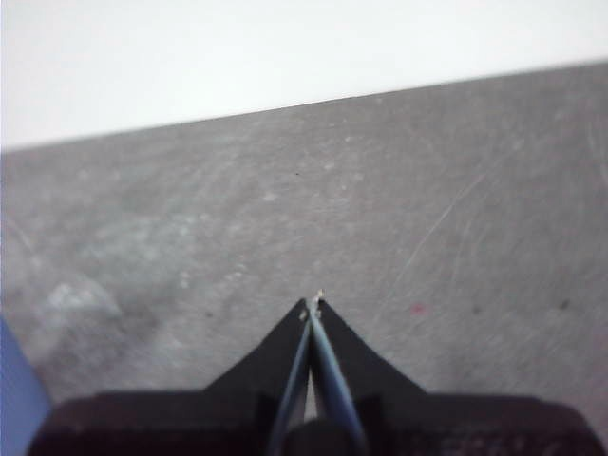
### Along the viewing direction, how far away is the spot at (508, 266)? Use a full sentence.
From where the picture was taken, the spot at (508, 266) is about 12.2 in away.

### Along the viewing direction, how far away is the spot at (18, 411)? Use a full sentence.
From where the picture was taken, the spot at (18, 411) is about 9.9 in away.

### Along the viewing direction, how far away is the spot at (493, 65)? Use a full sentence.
From where the picture was taken, the spot at (493, 65) is about 26.5 in away.

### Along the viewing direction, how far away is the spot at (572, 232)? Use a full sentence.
From where the picture was taken, the spot at (572, 232) is about 12.8 in away.

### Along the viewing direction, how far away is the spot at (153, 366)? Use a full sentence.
From where the picture was taken, the spot at (153, 366) is about 11.8 in away.

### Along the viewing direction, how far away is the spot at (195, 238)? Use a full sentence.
From where the picture was taken, the spot at (195, 238) is about 17.1 in away.

